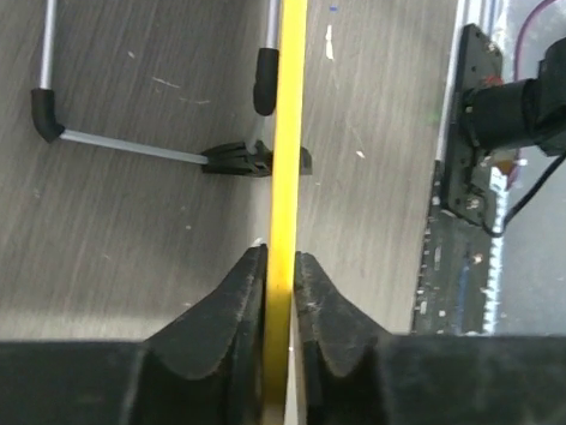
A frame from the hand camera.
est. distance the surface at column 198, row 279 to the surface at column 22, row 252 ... 3.9 inches
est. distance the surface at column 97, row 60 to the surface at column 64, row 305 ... 5.1 inches
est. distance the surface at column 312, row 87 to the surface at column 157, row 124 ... 5.2 inches
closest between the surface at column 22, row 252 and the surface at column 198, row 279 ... The surface at column 22, row 252
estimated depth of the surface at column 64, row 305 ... 10.2 inches
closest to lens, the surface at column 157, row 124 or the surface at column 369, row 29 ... The surface at column 157, row 124
